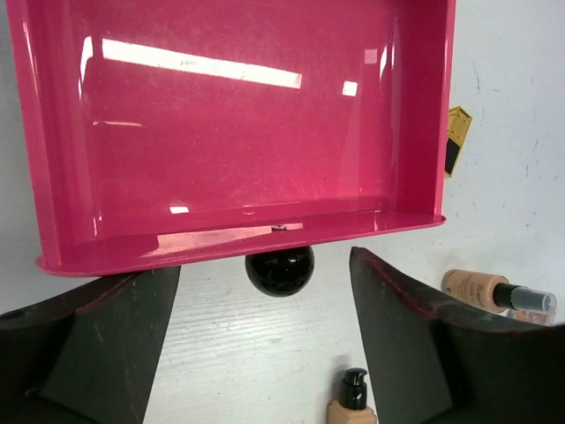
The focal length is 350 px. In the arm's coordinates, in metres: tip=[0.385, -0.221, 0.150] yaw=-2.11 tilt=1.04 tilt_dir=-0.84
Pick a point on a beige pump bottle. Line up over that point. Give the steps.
Beige pump bottle: at (350, 410)
Spot straight below the gripper: (194, 250)
Gap right in the picture ≈ 0.129 m
Gap up in the picture ≈ -0.135 m
Picture right, in the arm's axes = (cos(yaw), sin(yaw)) = (cos(-2.11), sin(-2.11)) = (-0.513, -0.858)
Picture up, in the arm's axes = (-sin(yaw), cos(yaw)) = (0.858, -0.513)
Move = gap right * picture right + gap up * picture up = 0.129 * (-0.513, -0.858) + (-0.135) * (0.858, -0.513) = (-0.182, -0.041) m
Target = tip + move = (0.385, -0.221) + (-0.182, -0.041) = (0.203, -0.262) m
Length of the move = sqrt((-0.182)^2 + (-0.041)^2) = 0.187 m
Lined up before the move (within 0.02 m)? 0.187 >= 0.02, so no
